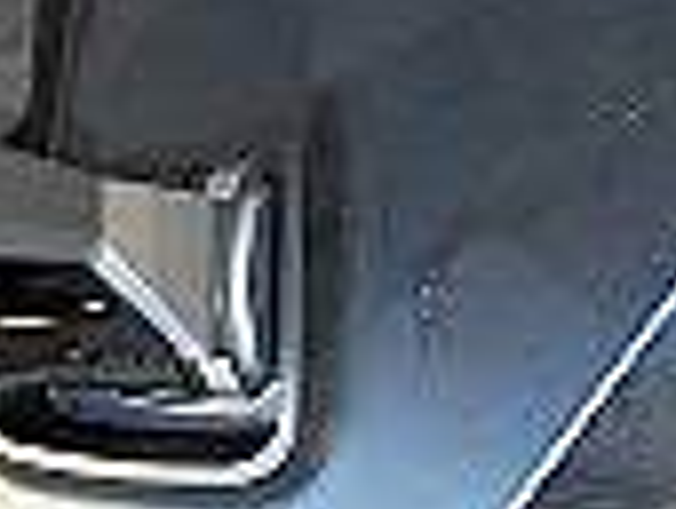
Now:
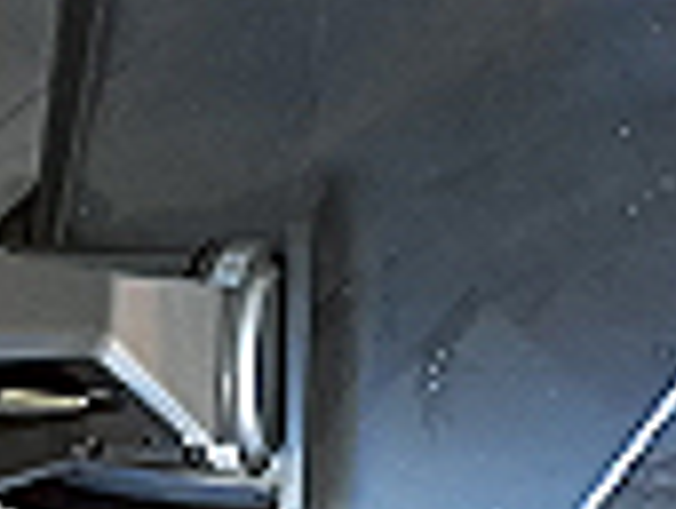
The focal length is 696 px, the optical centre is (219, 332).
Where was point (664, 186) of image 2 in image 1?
[662, 93]
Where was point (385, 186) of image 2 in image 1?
[378, 104]
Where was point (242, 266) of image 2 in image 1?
[234, 185]
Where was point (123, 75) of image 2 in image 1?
[110, 2]
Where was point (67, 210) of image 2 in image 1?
[59, 139]
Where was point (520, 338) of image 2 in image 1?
[515, 252]
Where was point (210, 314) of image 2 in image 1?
[203, 226]
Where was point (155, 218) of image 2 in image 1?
[146, 147]
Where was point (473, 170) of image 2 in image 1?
[467, 85]
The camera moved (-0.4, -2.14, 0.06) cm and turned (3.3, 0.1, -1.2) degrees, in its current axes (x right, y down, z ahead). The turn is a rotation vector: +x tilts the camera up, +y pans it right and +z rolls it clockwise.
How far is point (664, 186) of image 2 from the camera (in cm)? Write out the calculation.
Same point in image 1: (662, 93)
Lens distortion: small
With the camera's turn undone = (662, 93) rotated by (-3.3, -0.1, 1.2) degrees = (657, 146)
Disparity in y = 146 - 186 = -40 px
Pixels from centre = 146 - 332 = -186 px
Depth = (focal length * move down - pixels from centre * move ahead) / disparity = (696 * (-2.14) - (-186) * 0.06) / (-40) = (-1489.44 - (-11.16)) / (-40) = -1478.28 / (-40) = 37.0 cm
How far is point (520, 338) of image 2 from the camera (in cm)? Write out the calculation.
Same point in image 1: (515, 252)
Lens distortion: small
With the camera's turn undone = (515, 252) rotated by (-3.3, -0.1, 1.2) degrees = (513, 299)
Disparity in y = 299 - 338 = -39 px
Pixels from centre = 299 - 332 = -33 px
Depth = (focal length * move down - pixels from centre * move ahead) / disparity = (696 * (-2.14) - (-33) * 0.06) / (-39) = (-1489.44 - (-1.98)) / (-39) = -1487.46 / (-39) = 38.1 cm
